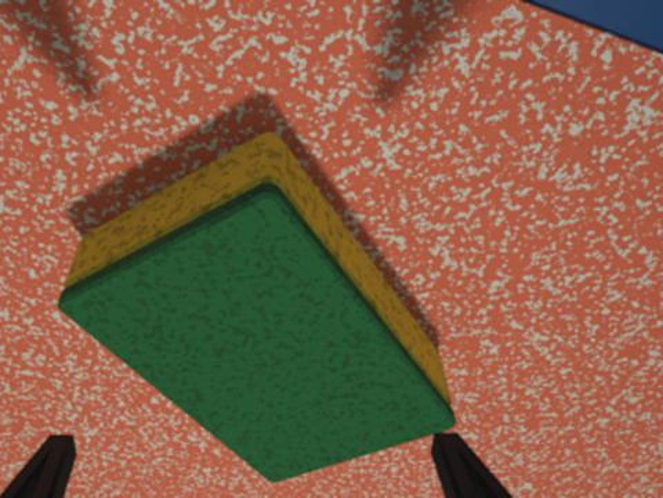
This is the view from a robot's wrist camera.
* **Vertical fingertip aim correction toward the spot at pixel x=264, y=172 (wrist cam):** up
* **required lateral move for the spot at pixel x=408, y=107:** right
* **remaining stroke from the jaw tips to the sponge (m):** 0.053
